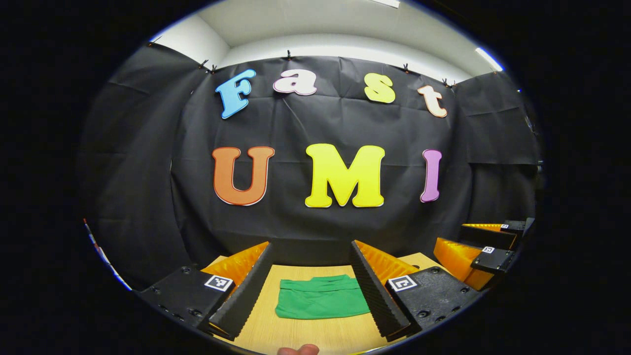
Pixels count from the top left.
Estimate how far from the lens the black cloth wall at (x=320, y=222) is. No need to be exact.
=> It's 62 centimetres away.
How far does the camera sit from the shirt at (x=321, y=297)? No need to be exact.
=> About 38 centimetres.
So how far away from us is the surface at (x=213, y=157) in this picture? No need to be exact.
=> 62 centimetres, roughly.
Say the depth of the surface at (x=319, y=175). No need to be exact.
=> About 63 centimetres.
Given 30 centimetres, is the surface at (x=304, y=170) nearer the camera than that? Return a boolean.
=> false
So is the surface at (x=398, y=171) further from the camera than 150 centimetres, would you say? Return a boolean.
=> false
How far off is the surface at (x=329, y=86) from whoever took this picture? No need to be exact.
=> The camera is 65 centimetres from the surface at (x=329, y=86).
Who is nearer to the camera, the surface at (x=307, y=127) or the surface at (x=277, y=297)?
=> The surface at (x=277, y=297), by the look of it.
